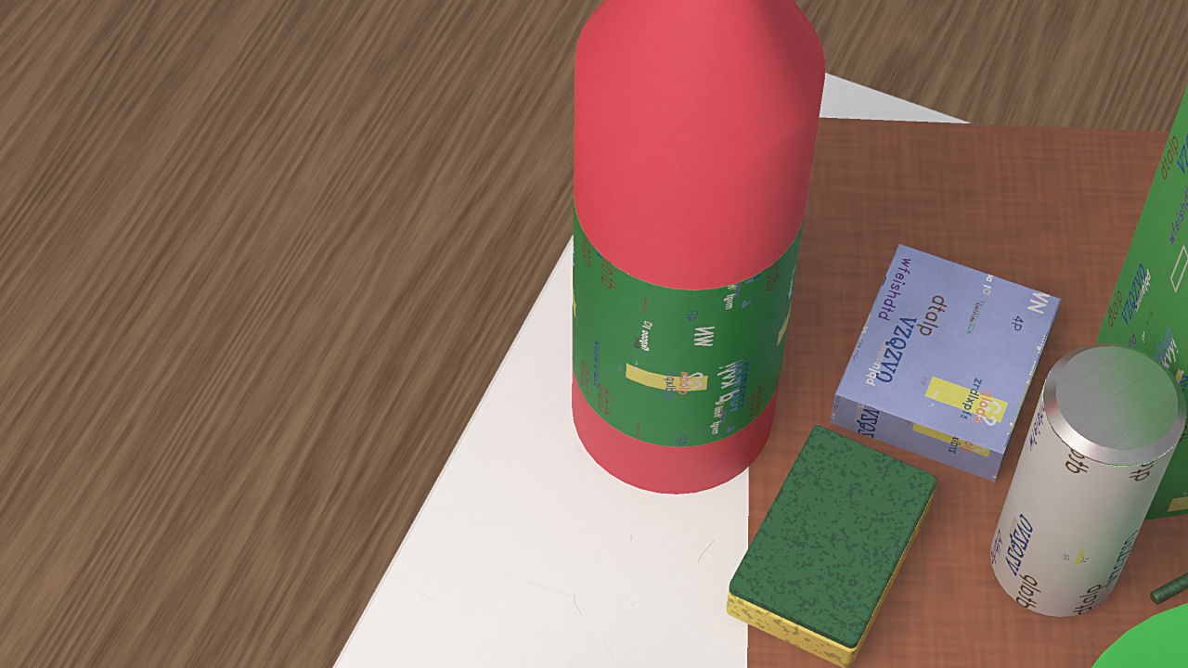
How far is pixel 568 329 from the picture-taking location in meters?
1.037

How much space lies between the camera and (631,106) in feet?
2.608

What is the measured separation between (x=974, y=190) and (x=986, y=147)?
0.027 m

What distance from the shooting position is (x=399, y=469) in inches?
74.28

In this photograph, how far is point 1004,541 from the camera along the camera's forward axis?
94.5 centimetres

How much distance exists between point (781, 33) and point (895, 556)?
0.839 ft

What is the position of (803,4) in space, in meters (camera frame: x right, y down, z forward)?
(0.194, -0.305, 2.161)

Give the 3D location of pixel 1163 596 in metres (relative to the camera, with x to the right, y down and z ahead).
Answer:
(0.234, 0.108, 0.962)

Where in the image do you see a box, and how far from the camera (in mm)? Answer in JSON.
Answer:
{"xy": [945, 362], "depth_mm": 1000}

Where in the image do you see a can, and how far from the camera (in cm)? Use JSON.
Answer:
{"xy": [1086, 478], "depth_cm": 86.5}

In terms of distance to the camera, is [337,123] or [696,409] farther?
[337,123]

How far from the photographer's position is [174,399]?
192.0cm

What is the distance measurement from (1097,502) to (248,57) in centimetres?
137.5

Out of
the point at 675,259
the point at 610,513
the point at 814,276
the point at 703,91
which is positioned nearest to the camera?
the point at 703,91

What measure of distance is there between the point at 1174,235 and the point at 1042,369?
0.164m

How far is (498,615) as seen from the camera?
0.960 meters

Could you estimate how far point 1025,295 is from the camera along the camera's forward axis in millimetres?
1019

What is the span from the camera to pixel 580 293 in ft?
2.996

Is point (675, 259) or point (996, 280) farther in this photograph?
point (996, 280)
